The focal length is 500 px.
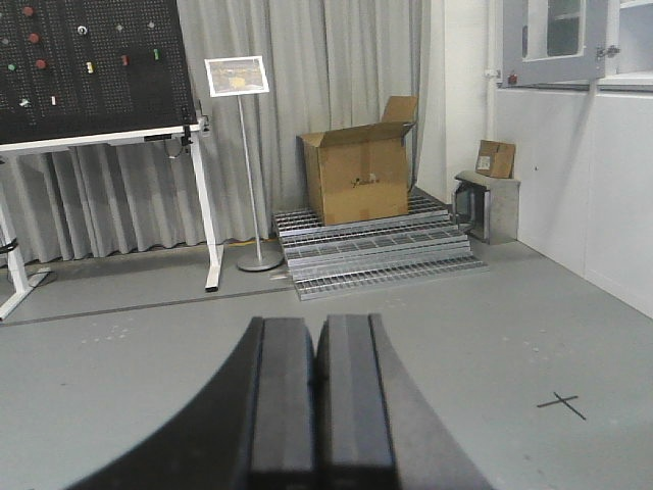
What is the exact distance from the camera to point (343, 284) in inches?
98.28

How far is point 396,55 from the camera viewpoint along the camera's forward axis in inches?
122.33

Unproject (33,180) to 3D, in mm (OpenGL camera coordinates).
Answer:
(-1688, 254, -3036)

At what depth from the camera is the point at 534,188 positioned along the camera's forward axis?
269.7cm

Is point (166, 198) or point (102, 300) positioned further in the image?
point (166, 198)

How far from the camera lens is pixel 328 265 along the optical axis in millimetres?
2561

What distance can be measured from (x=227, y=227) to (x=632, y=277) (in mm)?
2221

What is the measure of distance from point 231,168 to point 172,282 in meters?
0.814

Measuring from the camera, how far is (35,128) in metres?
2.334

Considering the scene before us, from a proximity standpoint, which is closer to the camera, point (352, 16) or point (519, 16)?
point (519, 16)

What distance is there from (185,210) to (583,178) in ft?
7.246

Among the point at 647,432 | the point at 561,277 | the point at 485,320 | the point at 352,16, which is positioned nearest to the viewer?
the point at 647,432

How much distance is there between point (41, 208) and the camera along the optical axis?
308.6 cm

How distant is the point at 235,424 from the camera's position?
0.272 ft

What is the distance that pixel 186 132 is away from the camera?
2368mm

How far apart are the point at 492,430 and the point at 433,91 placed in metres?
2.283

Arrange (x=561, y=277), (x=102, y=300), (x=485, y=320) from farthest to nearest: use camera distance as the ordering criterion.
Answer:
(x=102, y=300) → (x=561, y=277) → (x=485, y=320)

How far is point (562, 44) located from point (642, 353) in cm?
123.4

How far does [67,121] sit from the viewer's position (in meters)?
2.344

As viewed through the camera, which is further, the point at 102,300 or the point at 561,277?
the point at 102,300

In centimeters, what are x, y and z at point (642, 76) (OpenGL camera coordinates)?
(121.8, 54.7, -188.7)

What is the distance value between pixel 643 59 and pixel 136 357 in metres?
2.379

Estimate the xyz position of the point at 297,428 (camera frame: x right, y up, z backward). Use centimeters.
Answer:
(-0.3, -3.4, -8.3)
